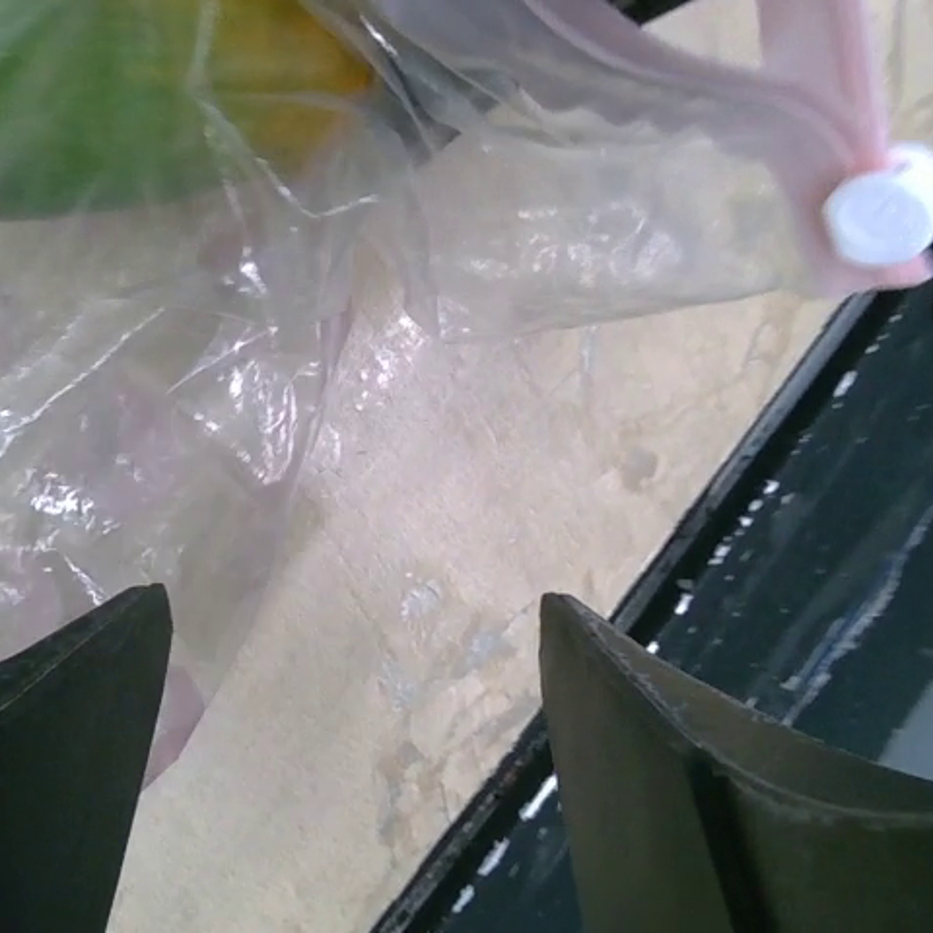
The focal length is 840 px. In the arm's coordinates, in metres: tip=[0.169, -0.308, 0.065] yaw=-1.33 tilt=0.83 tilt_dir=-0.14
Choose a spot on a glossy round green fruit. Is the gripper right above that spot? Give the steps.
Glossy round green fruit: pixel (14, 107)
Going straight down, the gripper lands at: (270, 552)
Error right in the image ~ -0.054 m
Error up in the image ~ 0.092 m
Image right, in the arm's axes = (cos(yaw), sin(yaw)) = (cos(-1.33), sin(-1.33)) = (0.238, -0.971)
Image up, in the arm's axes = (-sin(yaw), cos(yaw)) = (0.971, 0.238)
Move = error right * image right + error up * image up = -0.054 * (0.238, -0.971) + 0.092 * (0.971, 0.238) = (0.076, 0.074) m
New position = tip + move = (0.169, -0.308) + (0.076, 0.074) = (0.245, -0.234) m
Length of the move = sqrt(0.076**2 + 0.074**2) = 0.106 m
Lined up (within 0.02 m)? 0.106 >= 0.02, so no
